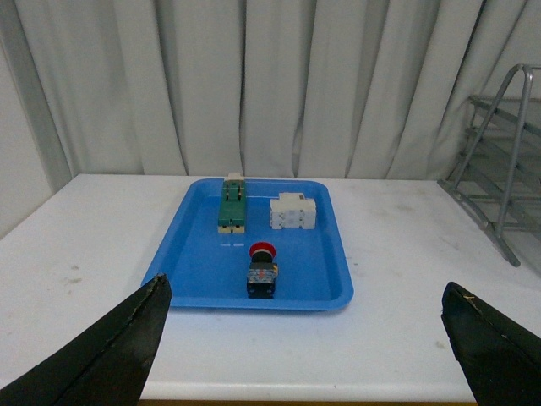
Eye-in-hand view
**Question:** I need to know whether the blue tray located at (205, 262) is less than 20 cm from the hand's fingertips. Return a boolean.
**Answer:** false

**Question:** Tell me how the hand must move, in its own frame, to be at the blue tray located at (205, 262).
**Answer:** left: 10.4 cm, down: 25.2 cm and forward: 31.7 cm

